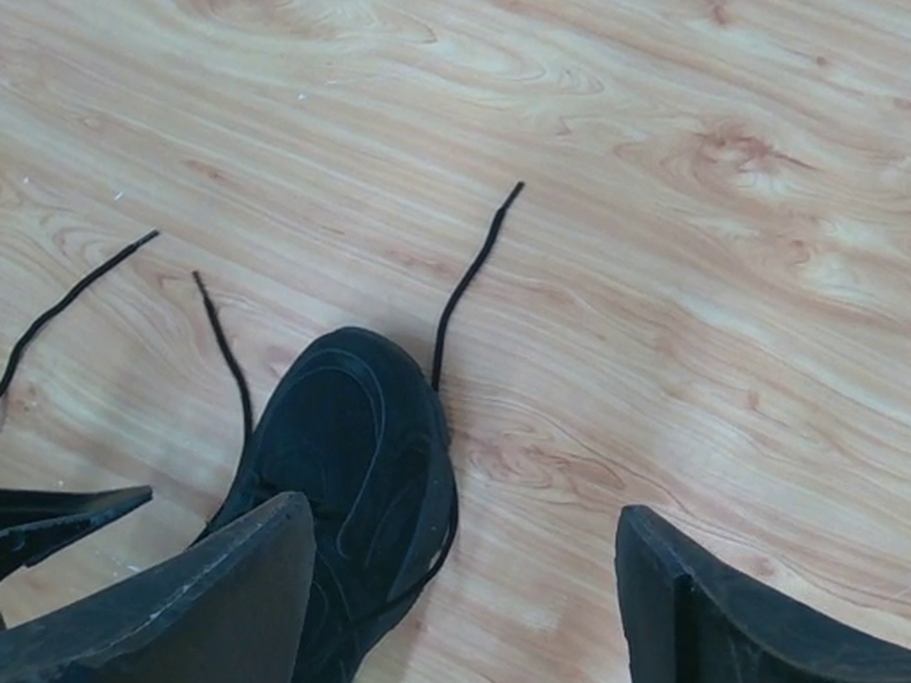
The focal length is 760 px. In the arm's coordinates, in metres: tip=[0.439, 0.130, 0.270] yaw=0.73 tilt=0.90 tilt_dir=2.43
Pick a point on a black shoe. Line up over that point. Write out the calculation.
Black shoe: pixel (351, 437)
Spot straight below the gripper: (564, 459)
Offset right in the image: about -0.094 m
Offset up in the image: about 0.012 m
Image right, in the arm's axes = (cos(yaw), sin(yaw)) = (cos(0.73), sin(0.73)) = (0.745, 0.667)
Image up, in the arm's axes = (-sin(yaw), cos(yaw)) = (-0.667, 0.745)
Move = offset right * image right + offset up * image up = -0.094 * (0.745, 0.667) + 0.012 * (-0.667, 0.745) = (-0.078, -0.054) m
Target = tip + move = (0.439, 0.130) + (-0.078, -0.054) = (0.361, 0.076) m
Length of the move = sqrt((-0.078)^2 + (-0.054)^2) = 0.095 m
Already lined up (within 0.02 m)? 0.095 >= 0.02, so no
